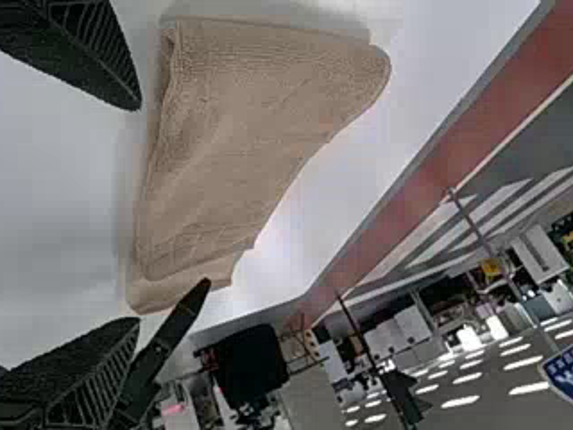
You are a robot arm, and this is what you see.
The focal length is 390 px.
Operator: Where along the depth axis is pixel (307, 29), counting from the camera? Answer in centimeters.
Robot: Roughly 29.1 cm.
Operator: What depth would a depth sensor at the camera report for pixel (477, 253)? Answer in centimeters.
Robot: Roughly 778.4 cm.
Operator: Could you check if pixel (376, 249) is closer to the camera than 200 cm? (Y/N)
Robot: N.
